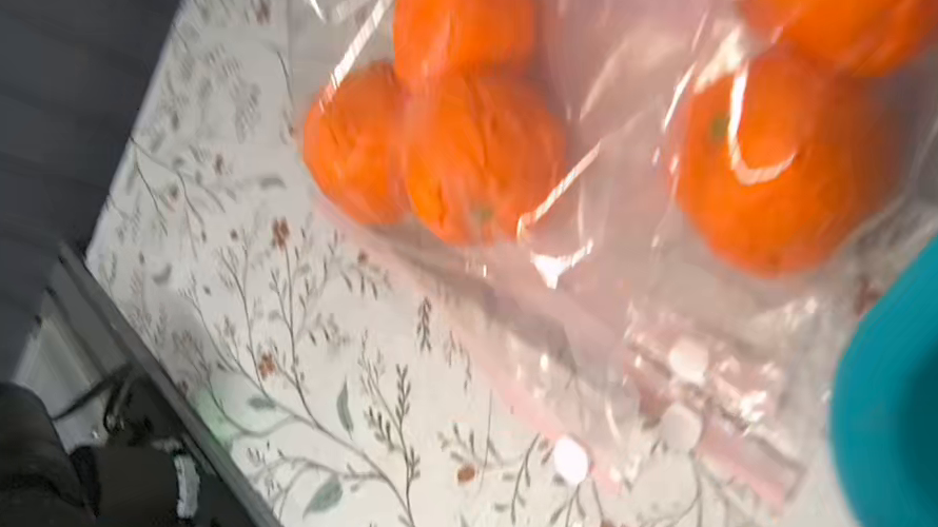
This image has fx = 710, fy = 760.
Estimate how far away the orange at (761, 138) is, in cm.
20.0
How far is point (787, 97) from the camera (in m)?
0.204
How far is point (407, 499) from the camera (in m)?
0.343
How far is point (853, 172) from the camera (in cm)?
19.9
